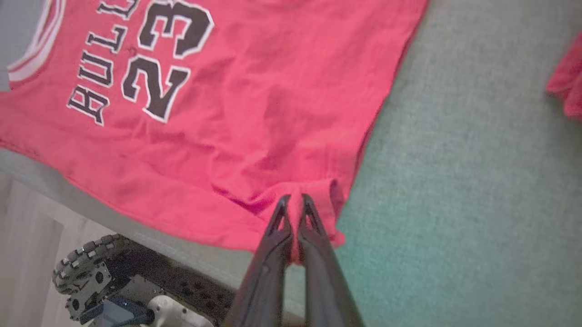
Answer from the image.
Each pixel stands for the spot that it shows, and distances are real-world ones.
Between the spot at pixel column 155, row 78 and the spot at pixel column 63, row 70, the distance is 13.8cm.
The scene depth at the spot at pixel column 235, row 78 is 15.7cm.
Relative to the camera, the spot at pixel column 121, row 99 sits at a depth of 19.3cm.
The range from the camera to the spot at pixel column 63, row 70 is 22.3cm.
